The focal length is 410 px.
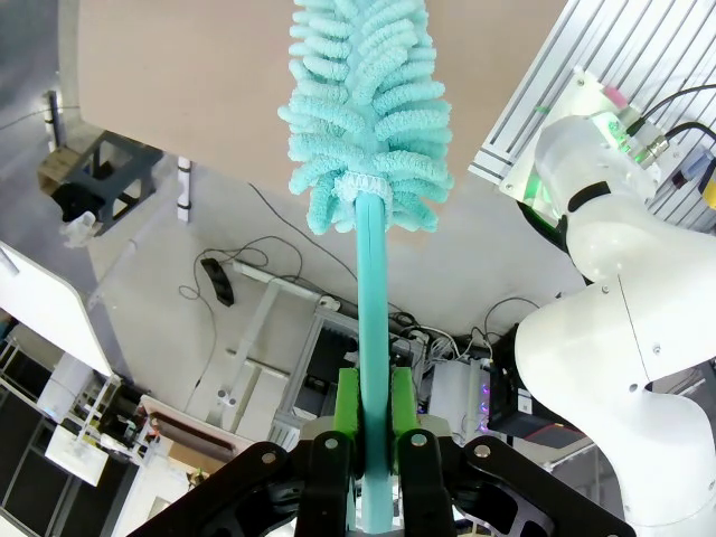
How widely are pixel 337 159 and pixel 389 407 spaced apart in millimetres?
82

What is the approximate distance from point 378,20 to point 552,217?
1.894 feet

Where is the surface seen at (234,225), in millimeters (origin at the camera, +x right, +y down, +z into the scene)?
(-621, -242, 1886)

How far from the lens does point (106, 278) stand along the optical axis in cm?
131.6

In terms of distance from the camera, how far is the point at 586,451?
2760 millimetres

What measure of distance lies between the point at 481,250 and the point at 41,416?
24.325 ft

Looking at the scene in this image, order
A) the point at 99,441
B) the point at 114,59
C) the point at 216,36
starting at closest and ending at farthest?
the point at 216,36, the point at 114,59, the point at 99,441

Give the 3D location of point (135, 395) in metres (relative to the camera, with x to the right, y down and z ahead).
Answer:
(-2.807, 1.481, 4.327)

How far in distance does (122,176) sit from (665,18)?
1855mm

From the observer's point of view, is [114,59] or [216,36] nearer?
[216,36]

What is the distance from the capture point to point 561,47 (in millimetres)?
454

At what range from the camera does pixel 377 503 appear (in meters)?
0.119

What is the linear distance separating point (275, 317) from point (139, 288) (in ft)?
3.571

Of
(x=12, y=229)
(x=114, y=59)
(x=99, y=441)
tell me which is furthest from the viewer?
(x=99, y=441)

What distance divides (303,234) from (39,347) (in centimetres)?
549.7

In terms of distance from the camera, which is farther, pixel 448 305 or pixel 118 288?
pixel 118 288

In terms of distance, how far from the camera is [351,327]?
196.5 centimetres

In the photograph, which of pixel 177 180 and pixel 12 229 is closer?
pixel 177 180

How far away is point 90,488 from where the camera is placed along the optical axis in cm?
494.2

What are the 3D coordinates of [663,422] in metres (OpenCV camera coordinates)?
(0.279, 0.136, 0.285)

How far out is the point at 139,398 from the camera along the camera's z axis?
4.323 m

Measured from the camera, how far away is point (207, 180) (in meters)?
1.725

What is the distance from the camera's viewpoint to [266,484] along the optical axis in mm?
89
